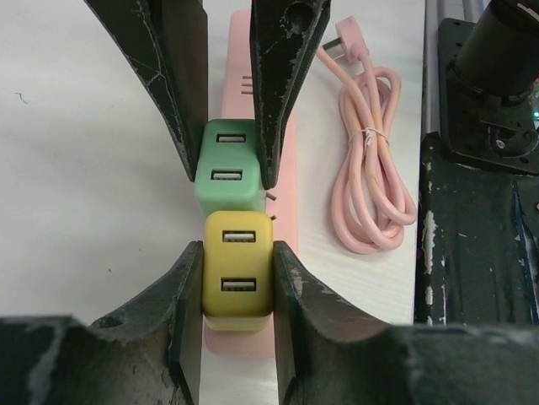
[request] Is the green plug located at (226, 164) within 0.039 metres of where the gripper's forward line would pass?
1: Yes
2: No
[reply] 1
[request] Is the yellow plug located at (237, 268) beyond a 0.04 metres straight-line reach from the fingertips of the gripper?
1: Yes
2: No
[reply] 2
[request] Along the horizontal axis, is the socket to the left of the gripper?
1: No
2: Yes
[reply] 1
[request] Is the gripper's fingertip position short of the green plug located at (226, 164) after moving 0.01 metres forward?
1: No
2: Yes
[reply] 2
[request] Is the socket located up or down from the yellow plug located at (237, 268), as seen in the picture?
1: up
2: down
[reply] 1
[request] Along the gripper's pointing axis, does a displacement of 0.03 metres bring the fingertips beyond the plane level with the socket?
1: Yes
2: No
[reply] 2
